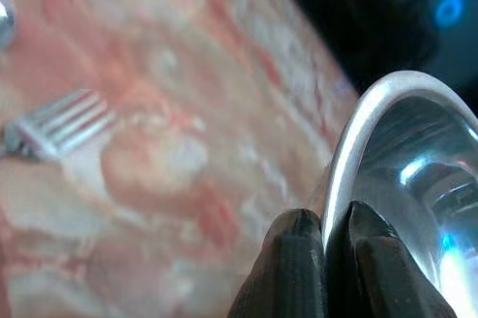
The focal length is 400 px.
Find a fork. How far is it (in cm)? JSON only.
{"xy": [44, 134], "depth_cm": 19.0}
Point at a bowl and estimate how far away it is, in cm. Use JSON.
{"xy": [416, 158], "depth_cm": 17.6}
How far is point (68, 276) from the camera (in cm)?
16.7
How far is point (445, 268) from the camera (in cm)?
20.1
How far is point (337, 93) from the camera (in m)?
0.73
